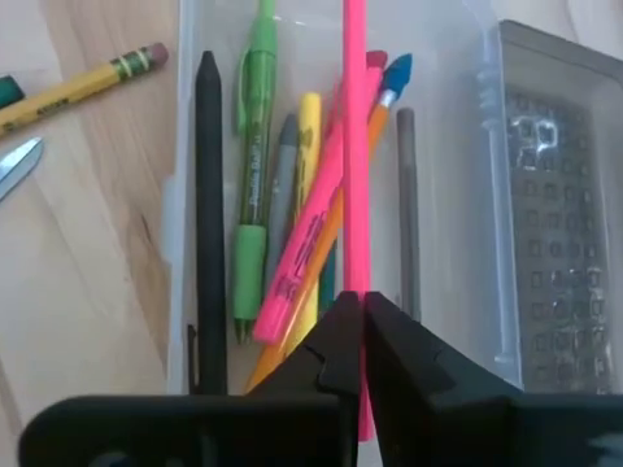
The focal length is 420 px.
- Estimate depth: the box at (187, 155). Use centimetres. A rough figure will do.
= 16
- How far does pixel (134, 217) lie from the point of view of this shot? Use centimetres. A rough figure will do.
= 15
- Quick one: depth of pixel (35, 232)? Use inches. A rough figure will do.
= 5
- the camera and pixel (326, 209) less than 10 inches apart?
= Yes.
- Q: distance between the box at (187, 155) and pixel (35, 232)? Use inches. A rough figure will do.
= 2
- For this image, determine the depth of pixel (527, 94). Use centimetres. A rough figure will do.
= 24
